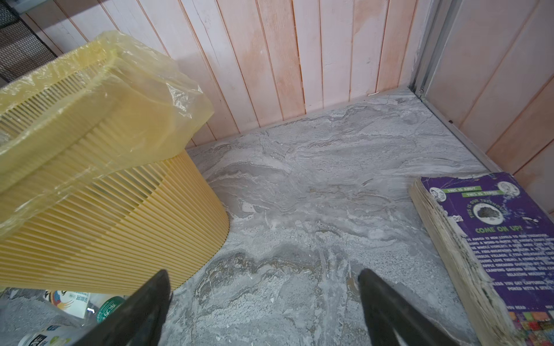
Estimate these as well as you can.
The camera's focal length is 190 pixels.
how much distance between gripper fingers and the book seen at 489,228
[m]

0.335 m

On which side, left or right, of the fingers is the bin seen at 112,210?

Left

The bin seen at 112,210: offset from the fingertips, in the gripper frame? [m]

Left by 0.147 m; down by 0.033 m; forward by 0.094 m

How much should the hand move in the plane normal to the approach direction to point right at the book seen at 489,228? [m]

Right by 0.296 m; down by 0.090 m

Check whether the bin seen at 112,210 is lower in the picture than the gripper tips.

No

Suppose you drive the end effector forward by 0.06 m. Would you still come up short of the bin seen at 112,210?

Yes

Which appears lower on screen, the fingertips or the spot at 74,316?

The spot at 74,316

